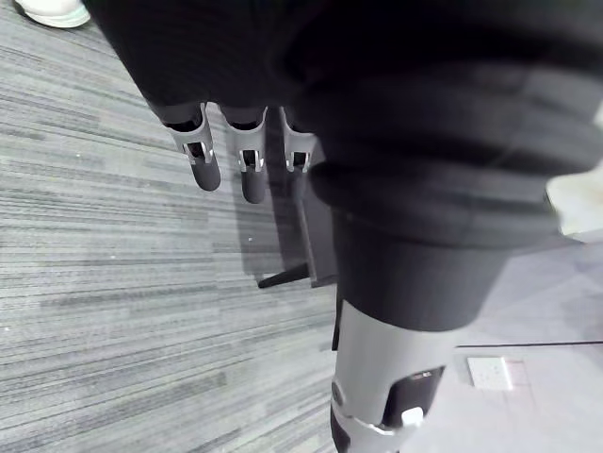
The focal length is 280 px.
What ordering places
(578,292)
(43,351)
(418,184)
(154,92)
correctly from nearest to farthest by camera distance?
(418,184)
(154,92)
(43,351)
(578,292)

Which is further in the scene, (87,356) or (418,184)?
(87,356)

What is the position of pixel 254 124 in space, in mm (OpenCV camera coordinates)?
(-24, -50, 126)

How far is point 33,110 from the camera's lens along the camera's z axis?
541 millimetres

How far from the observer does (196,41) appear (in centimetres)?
6.3

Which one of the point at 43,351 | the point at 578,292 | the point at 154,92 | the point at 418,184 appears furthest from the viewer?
the point at 578,292

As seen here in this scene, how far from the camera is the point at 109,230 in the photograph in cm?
57.7

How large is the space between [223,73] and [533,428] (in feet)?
3.377

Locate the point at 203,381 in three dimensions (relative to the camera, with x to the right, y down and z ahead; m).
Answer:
(-0.236, 0.323, 0.633)

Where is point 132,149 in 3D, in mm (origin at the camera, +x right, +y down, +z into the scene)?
(-403, -196, 648)

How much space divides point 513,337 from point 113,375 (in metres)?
0.946

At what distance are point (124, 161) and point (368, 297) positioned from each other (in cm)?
72.9

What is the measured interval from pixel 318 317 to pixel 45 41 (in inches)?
37.22

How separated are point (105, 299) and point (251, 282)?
32.7 centimetres

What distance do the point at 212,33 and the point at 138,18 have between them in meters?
0.016

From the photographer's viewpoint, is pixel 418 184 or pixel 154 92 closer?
pixel 418 184

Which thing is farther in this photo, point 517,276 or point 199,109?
point 517,276

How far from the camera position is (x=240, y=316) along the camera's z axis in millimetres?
734

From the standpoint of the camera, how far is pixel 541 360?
28.29 inches

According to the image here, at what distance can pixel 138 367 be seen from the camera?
0.558m

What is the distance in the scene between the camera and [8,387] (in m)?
0.433

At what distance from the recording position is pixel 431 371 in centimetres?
6.5

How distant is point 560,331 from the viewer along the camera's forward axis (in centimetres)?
69.0
